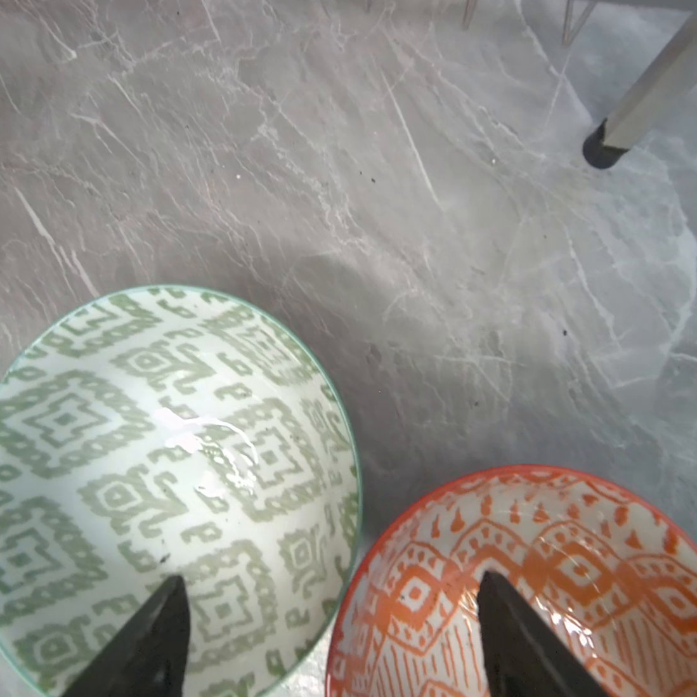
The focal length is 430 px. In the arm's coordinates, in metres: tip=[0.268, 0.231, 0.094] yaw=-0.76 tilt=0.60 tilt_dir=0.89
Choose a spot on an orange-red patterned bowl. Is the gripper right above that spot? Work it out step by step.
Orange-red patterned bowl: pixel (625, 587)
Spot straight below the gripper: (334, 553)
Offset right in the image ≈ 0.096 m
Offset up in the image ≈ -0.017 m
Image right, in the arm's axes = (cos(yaw), sin(yaw)) = (cos(-0.76), sin(-0.76)) = (0.725, -0.689)
Image up, in the arm's axes = (-sin(yaw), cos(yaw)) = (0.689, 0.725)
Move = offset right * image right + offset up * image up = 0.096 * (0.725, -0.689) + (-0.017) * (0.689, 0.725) = (0.058, -0.078) m
New position = tip + move = (0.268, 0.231) + (0.058, -0.078) = (0.326, 0.153) m
Length of the move = sqrt(0.058^2 + (-0.078)^2) = 0.097 m
Lined up (within 0.02 m)? 0.097 >= 0.02, so no
